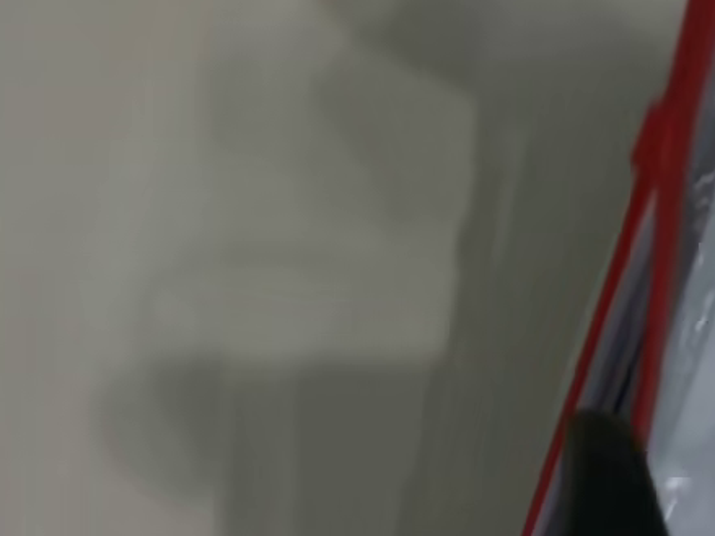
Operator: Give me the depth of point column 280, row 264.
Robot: The depth is 27.3 centimetres.
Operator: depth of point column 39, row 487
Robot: Depth: 26.0 centimetres.
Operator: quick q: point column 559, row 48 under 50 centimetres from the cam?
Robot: yep
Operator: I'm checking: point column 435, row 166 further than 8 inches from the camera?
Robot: yep
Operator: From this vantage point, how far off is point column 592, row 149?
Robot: Point column 592, row 149 sits about 28.5 centimetres away.
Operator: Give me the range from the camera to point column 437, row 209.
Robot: 27.9 centimetres, roughly.
